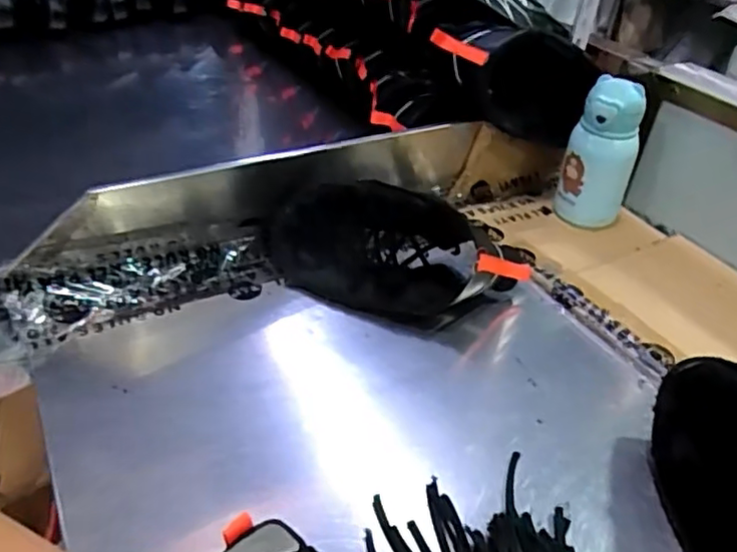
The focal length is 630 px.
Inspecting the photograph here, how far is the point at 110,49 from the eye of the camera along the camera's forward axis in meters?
1.17

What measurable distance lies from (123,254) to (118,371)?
12.3 centimetres

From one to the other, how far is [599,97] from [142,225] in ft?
1.60

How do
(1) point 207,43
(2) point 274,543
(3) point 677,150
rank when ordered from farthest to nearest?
(1) point 207,43, (3) point 677,150, (2) point 274,543

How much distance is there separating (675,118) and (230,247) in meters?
0.53

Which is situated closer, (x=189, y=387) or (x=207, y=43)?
(x=189, y=387)

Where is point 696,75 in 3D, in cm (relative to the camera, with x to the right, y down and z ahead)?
(37.4, -22.9, 70.2)

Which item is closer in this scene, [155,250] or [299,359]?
[299,359]

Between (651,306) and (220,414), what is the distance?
17.04 inches

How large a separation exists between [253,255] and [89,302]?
0.523ft

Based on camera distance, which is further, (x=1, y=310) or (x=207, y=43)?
(x=207, y=43)

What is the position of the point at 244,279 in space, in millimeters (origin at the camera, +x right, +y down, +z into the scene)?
(-124, 3, 644)

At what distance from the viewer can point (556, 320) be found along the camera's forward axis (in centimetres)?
61.9

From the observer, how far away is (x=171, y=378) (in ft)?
1.77

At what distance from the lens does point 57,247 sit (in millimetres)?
577

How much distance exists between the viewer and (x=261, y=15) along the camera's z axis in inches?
43.68

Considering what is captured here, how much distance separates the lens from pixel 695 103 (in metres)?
0.70

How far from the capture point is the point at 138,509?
44.7 centimetres

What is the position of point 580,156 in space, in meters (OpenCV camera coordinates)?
(0.242, -0.136, 0.710)

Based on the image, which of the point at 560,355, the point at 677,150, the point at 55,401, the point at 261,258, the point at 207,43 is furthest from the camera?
the point at 207,43

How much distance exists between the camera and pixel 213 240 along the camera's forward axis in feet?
2.17

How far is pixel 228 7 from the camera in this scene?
118.9 cm

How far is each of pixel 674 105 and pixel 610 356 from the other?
33.1 centimetres
